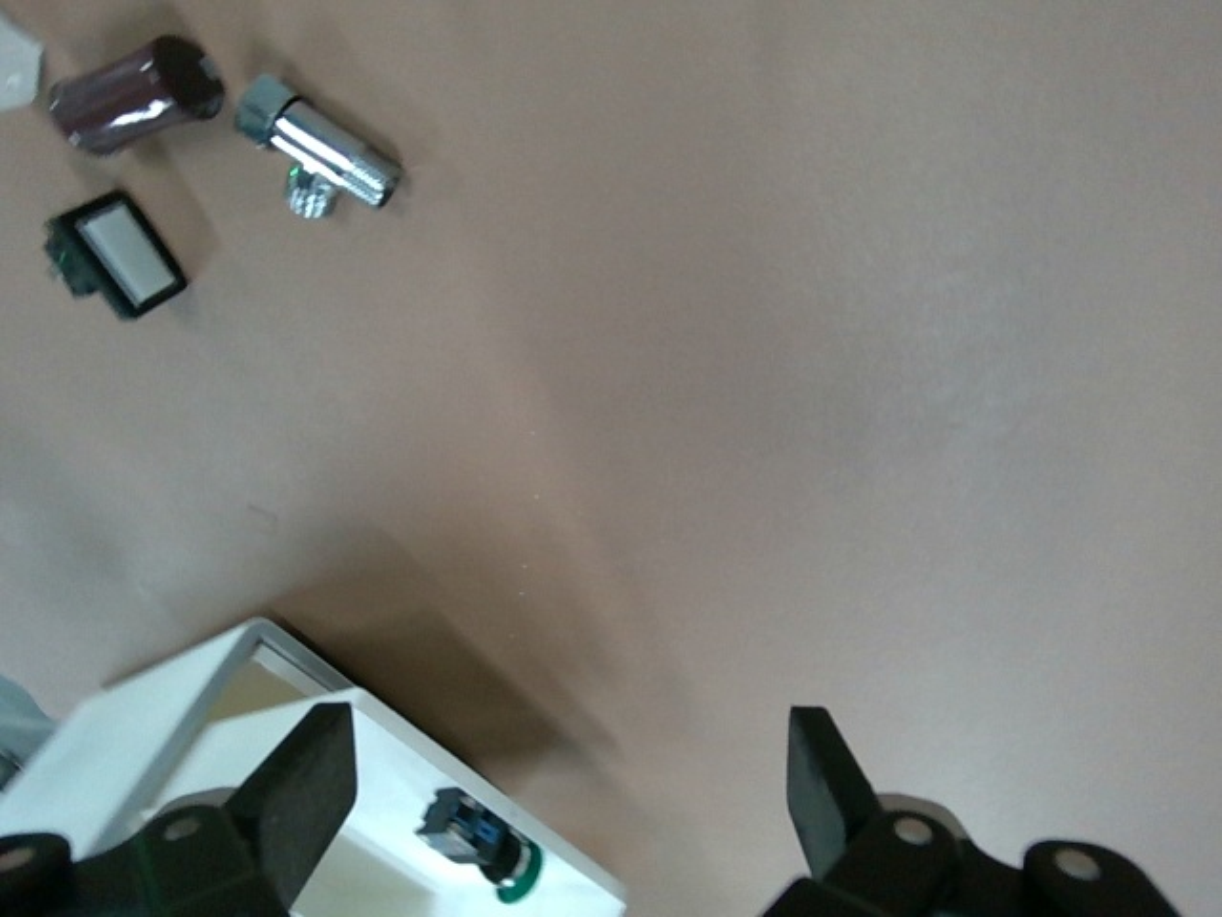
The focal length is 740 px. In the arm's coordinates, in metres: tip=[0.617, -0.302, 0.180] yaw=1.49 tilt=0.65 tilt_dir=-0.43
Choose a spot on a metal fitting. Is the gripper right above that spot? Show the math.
Metal fitting: pixel (337, 161)
Spot straight below the gripper: (703, 334)
Gap right in the picture ≈ -0.140 m
Gap up in the picture ≈ 0.066 m
Picture right, in the arm's axes = (cos(yaw), sin(yaw)) = (cos(1.49), sin(1.49)) = (0.081, 0.997)
Picture up, in the arm's axes = (-sin(yaw), cos(yaw)) = (-0.997, 0.081)
Move = gap right × picture right + gap up × picture up = -0.140 × (0.081, 0.997) + 0.066 × (-0.997, 0.081) = (-0.077, -0.134) m
New position = tip + move = (0.617, -0.302) + (-0.077, -0.134) = (0.540, -0.436) m
Distance to move = √((-0.077)² + (-0.134)²) = 0.155 m
Lined up (within 0.02 m)? 0.155 ≥ 0.02, so no
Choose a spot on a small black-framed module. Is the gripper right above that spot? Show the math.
Small black-framed module: pixel (104, 247)
Spot straight below the gripper: (703, 334)
Gap right in the picture ≈ -0.268 m
Gap up in the picture ≈ 0.021 m
Picture right, in the arm's axes = (cos(yaw), sin(yaw)) = (cos(1.49), sin(1.49)) = (0.081, 0.997)
Picture up, in the arm's axes = (-sin(yaw), cos(yaw)) = (-0.997, 0.081)
Move = gap right × picture right + gap up × picture up = -0.268 × (0.081, 0.997) + 0.021 × (-0.997, 0.081) = (-0.043, -0.265) m
New position = tip + move = (0.617, -0.302) + (-0.043, -0.265) = (0.574, -0.567) m
Distance to move = √((-0.043)² + (-0.265)²) = 0.268 m
Lined up (within 0.02 m)? 0.268 ≥ 0.02, so no
